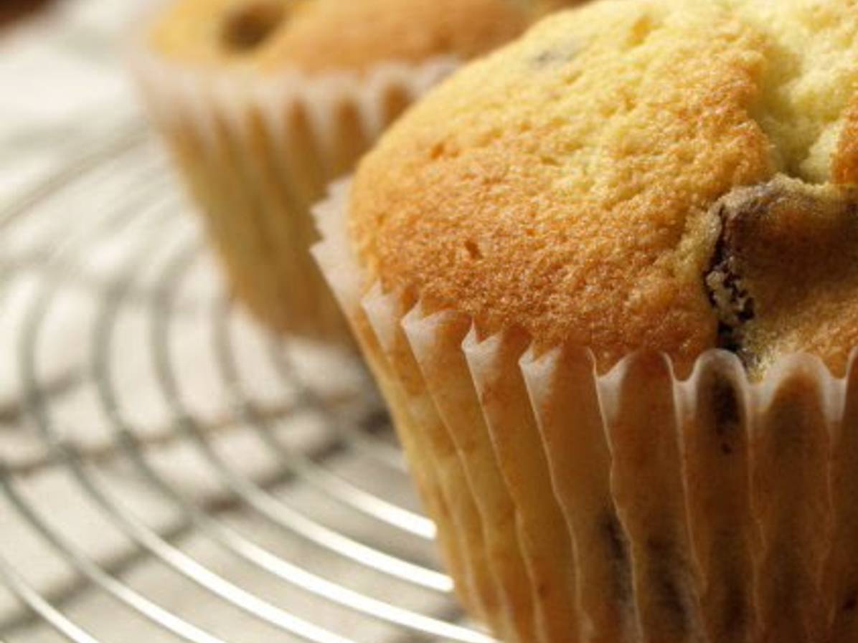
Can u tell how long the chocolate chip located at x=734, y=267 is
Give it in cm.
1.3 centimetres.
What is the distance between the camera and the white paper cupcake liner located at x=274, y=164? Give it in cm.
25.9 centimetres.
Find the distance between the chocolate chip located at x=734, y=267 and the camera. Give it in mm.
176 millimetres.
